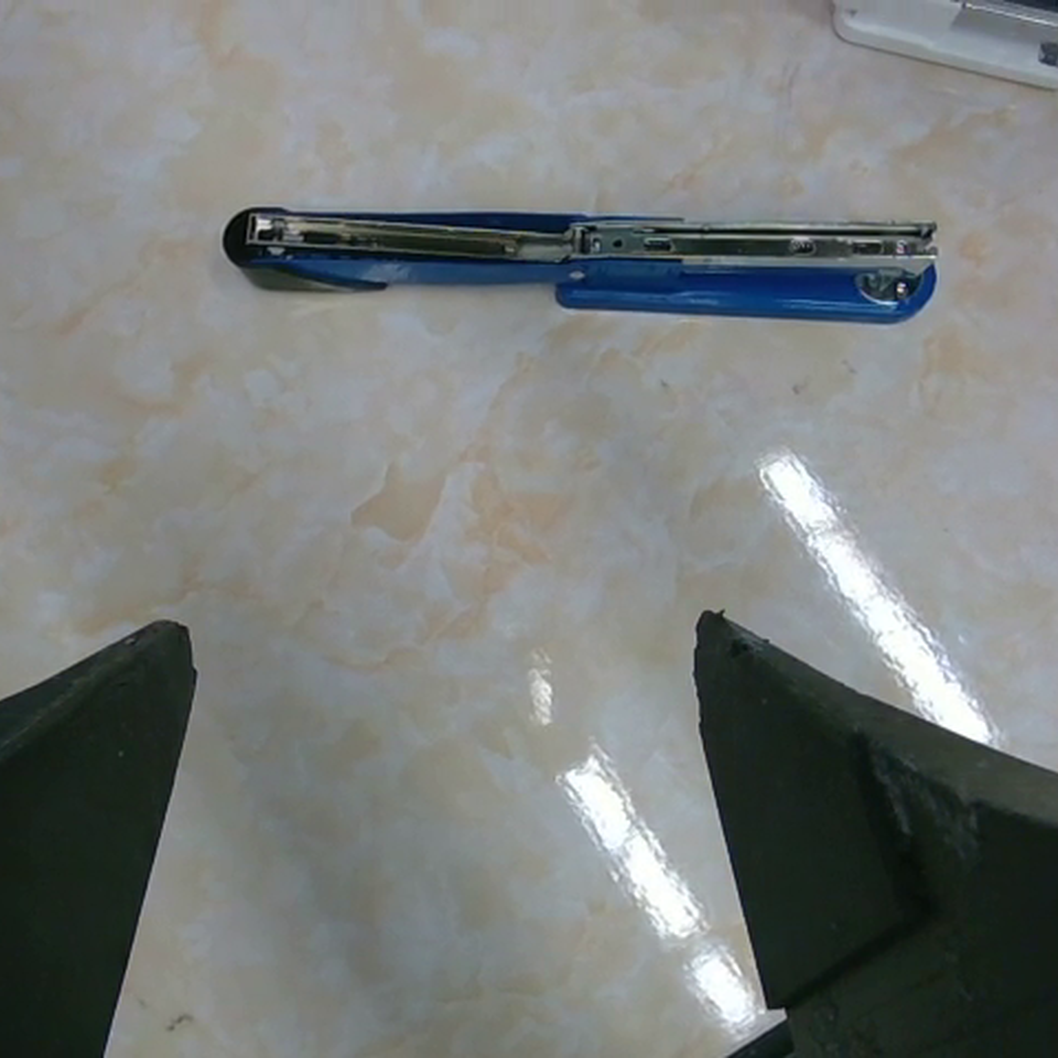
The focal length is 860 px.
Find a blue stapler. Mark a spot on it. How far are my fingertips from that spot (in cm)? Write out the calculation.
Where the fingertips would meet: pixel (437, 641), depth: about 14.9 cm
Blue stapler: pixel (854, 274), depth: about 34.5 cm
Forward = object depth - fingertip depth = 34.5 - 14.9 = 19.6 cm
Right of the fingertips: about 16.9 cm
Down from the fingertips: about -12.2 cm
Total distance = sqrt(forward^2 + right^2 + down^2) = sqrt(19.6^2 + 16.9^2 + (-12.2)^2) = 28.6 cm
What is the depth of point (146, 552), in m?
0.360
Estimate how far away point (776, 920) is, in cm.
11.0
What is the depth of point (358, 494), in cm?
35.8
